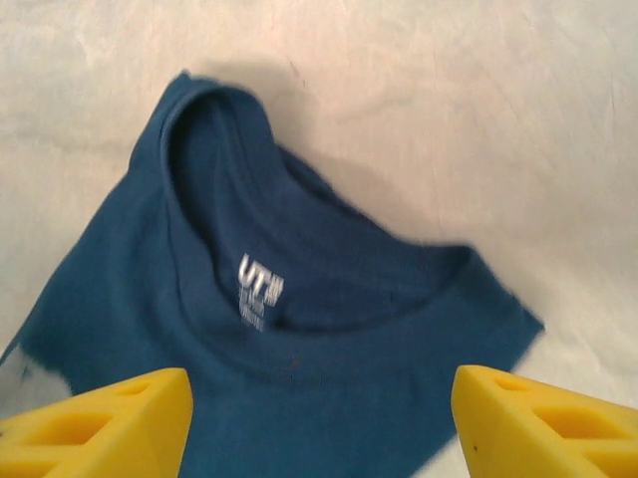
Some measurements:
What's the depth to the surface at (388, 157)? Use inches.
7.9

Give me the range from the camera to the surface at (35, 119). Use inches.
10.9

The surface at (388, 157) from the surface at (35, 119), distance? Use inches.
9.9

Camera distance of the surface at (515, 445)? Use inches.
2.6

How far does the surface at (257, 382) lie from the point of view of this shot? Use inches.
7.2

